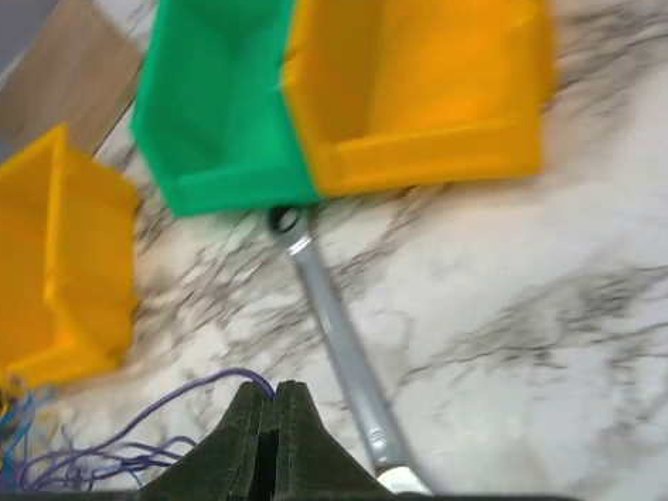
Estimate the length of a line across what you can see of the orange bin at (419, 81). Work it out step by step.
Real size: about 13.5 cm
Edge pixels: (285, 88), (554, 88)
Apparent size = 554 - 285 = 269 px
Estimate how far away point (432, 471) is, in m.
0.276
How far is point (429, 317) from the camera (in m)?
0.297
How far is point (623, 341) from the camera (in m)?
0.245
